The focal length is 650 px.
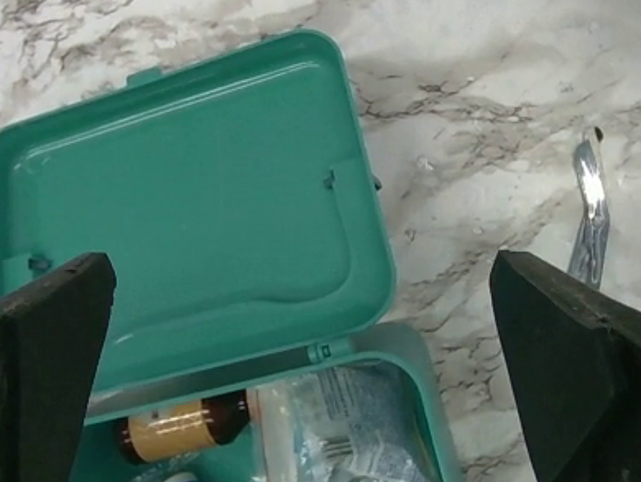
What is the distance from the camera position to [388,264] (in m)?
0.296

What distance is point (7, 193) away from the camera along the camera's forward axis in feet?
1.223

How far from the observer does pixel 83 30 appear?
17.54 inches

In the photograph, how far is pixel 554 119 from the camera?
1.268 feet

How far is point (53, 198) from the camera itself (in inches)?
14.59

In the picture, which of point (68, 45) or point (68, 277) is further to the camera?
point (68, 45)

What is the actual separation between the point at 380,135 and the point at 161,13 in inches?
6.85

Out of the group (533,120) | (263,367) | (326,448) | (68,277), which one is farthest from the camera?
(533,120)

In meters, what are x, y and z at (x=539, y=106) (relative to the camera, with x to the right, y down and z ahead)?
(0.134, -0.082, 0.388)

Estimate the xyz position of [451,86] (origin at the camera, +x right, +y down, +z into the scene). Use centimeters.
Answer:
(8.2, -9.7, 39.8)

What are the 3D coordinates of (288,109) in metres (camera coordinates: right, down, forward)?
(-0.017, -0.071, 0.346)

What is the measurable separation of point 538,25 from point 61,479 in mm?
365

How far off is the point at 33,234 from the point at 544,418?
1.060ft

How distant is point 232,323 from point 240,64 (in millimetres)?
136

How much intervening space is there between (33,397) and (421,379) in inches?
7.77

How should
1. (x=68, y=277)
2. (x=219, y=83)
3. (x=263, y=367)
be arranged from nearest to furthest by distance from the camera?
1. (x=68, y=277)
2. (x=263, y=367)
3. (x=219, y=83)

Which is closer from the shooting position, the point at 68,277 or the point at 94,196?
the point at 68,277

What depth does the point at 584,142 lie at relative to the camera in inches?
15.09

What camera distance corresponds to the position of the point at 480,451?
0.401m

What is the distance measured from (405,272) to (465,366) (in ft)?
0.221

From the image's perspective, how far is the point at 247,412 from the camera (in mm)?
385

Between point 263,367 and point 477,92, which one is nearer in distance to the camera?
point 263,367

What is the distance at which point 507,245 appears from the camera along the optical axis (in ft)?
1.293
